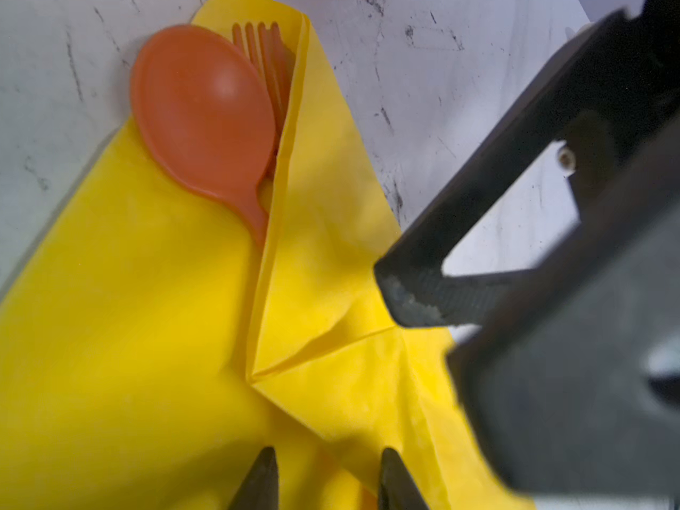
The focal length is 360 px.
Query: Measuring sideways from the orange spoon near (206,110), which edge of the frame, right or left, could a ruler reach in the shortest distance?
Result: left
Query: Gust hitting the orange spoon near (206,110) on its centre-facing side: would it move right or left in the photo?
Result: left
